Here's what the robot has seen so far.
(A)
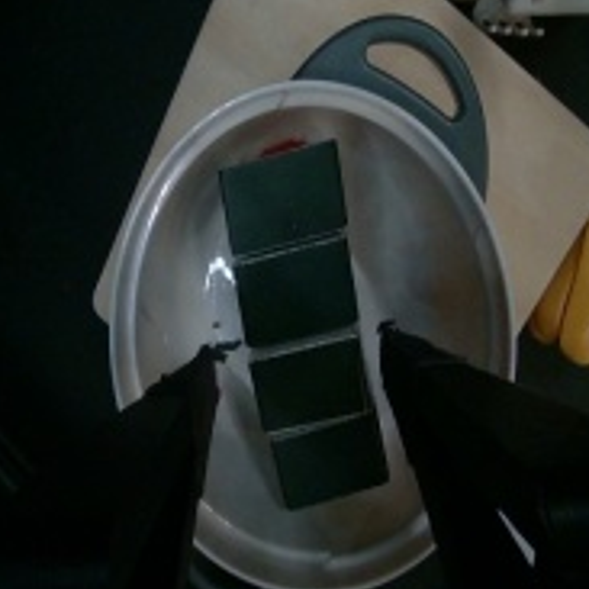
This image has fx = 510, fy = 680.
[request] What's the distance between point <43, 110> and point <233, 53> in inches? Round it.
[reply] About 7 in.
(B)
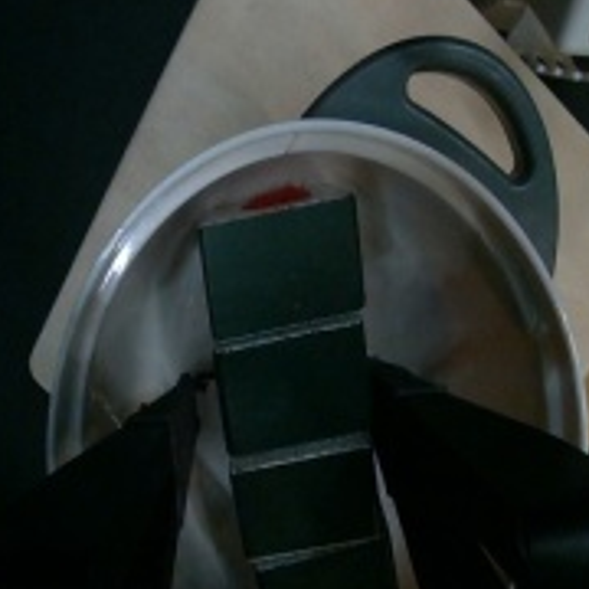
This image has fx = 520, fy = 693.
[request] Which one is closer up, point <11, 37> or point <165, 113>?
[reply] Point <165, 113>.
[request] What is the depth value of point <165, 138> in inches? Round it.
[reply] About 6 in.
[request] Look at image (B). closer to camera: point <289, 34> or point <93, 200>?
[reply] Point <289, 34>.
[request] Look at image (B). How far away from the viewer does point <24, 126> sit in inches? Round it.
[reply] About 10 in.
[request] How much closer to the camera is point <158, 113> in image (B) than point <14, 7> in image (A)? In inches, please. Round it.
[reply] 6 in.
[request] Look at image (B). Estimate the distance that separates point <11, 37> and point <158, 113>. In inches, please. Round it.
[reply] About 6 in.
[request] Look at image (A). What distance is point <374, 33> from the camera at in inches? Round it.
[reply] About 7 in.
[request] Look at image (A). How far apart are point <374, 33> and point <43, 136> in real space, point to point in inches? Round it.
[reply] About 9 in.
